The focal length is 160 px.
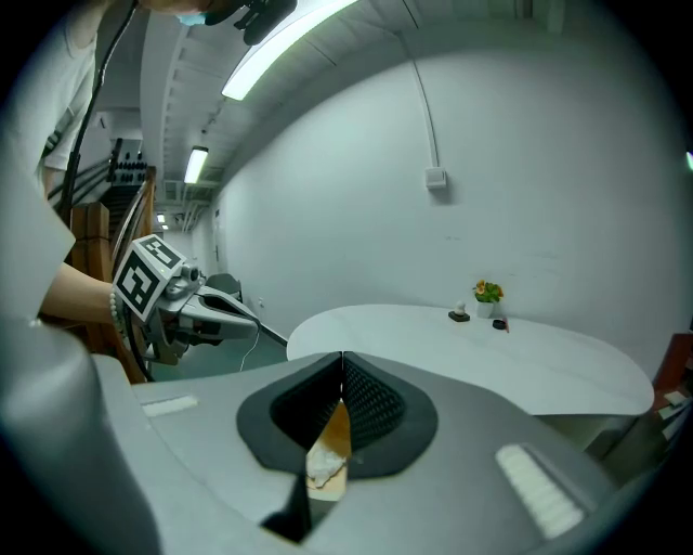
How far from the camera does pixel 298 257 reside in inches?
46.57

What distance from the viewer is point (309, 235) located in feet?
3.546

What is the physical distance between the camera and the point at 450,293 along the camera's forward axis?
24.27 inches

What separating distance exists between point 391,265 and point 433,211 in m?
0.303

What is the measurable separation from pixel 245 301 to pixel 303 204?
5.687ft

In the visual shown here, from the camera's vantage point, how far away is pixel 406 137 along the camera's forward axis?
611 mm

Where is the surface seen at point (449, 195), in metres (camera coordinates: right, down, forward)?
(0.423, -0.314, 0.563)

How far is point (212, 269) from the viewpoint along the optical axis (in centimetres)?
340.4

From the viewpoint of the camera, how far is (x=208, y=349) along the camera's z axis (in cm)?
134.3

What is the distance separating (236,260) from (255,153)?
143.2 centimetres

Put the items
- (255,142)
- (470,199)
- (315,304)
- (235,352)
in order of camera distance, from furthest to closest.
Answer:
(255,142) > (235,352) > (315,304) > (470,199)

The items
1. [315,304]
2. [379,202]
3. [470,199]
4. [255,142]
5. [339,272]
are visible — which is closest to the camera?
[470,199]

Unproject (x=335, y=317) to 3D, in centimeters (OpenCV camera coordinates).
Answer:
(-4.0, 17.0, 62.2)

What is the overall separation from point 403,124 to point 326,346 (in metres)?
0.994

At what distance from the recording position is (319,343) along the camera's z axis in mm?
448

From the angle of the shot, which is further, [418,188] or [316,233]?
[316,233]

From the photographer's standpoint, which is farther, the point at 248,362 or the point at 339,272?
the point at 248,362

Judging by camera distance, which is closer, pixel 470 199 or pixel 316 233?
pixel 470 199

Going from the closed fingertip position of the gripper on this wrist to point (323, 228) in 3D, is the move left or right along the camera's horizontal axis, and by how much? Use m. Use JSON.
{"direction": "left", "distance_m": 0.132}

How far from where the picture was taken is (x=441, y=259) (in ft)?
2.054

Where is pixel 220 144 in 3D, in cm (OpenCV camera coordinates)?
(-182.2, -187.2, 166.3)

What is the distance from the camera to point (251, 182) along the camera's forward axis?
1578 millimetres

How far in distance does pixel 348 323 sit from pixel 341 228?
0.555 meters

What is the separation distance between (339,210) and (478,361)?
2.959 ft

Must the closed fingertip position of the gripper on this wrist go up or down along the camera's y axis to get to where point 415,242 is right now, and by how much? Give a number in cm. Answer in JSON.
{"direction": "up", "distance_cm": 18.9}

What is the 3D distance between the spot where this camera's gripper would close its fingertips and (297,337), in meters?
0.420

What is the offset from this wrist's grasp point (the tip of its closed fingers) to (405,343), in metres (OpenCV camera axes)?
(0.177, 0.145, 0.322)
